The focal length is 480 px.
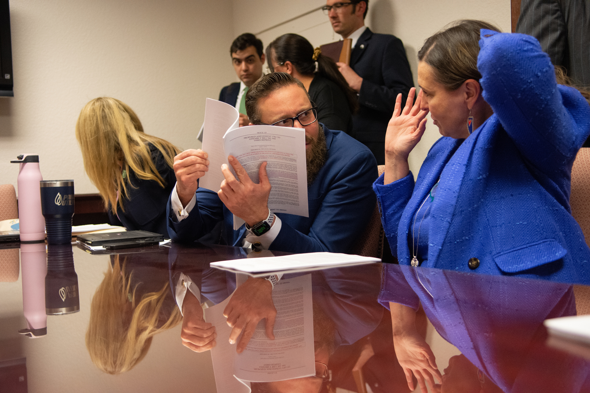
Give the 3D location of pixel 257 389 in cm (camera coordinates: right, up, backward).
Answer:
(-3, -15, -38)

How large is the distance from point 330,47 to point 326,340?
2863 mm

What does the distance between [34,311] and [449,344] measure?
56 cm

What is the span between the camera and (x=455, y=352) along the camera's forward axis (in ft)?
1.44

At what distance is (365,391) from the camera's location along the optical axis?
0.36 m

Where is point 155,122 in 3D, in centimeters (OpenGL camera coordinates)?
(-128, 68, -442)

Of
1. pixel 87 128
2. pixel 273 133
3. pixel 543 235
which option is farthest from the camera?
pixel 87 128

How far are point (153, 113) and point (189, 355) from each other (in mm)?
4203

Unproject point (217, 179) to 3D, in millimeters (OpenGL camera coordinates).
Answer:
(-227, 48, -1400)

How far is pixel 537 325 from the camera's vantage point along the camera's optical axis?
49 centimetres

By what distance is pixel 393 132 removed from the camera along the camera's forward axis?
4.47ft

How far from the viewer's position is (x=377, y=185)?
51.8 inches

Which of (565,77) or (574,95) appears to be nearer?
(574,95)

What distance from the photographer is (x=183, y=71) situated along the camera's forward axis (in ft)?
14.8

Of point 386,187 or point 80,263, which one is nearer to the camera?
point 80,263

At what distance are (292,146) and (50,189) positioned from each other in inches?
29.8

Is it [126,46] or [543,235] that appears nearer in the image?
[543,235]

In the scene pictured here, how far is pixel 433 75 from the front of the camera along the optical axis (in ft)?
3.90

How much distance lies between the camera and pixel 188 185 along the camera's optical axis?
146 cm

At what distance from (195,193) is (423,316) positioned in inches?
46.5

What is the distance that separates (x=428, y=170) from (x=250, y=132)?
491 millimetres

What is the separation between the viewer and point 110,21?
4160 millimetres

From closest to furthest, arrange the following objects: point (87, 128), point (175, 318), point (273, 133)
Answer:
point (175, 318), point (273, 133), point (87, 128)
